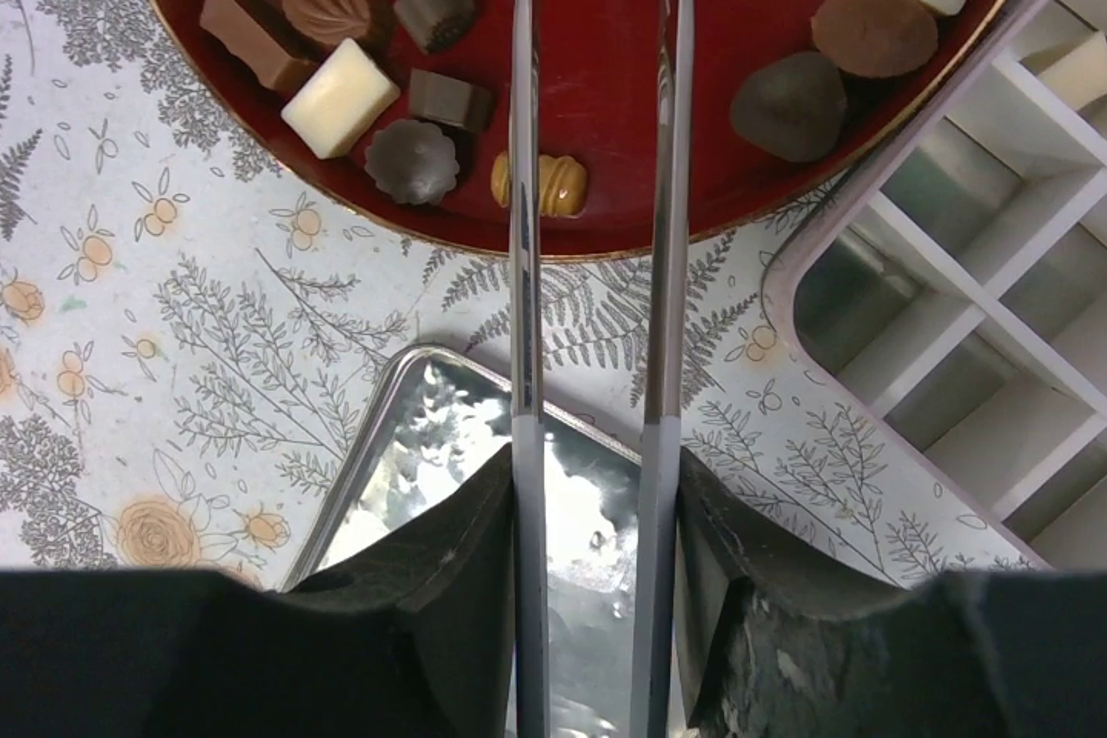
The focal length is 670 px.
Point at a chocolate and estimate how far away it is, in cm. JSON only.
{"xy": [877, 34], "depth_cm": 19.6}
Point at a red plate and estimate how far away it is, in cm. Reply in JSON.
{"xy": [595, 34], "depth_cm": 22.2}
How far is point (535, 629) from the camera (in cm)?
11.5
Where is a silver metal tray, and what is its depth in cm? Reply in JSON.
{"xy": [437, 423], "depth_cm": 26.2}
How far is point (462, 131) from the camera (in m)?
0.230
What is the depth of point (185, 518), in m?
0.290
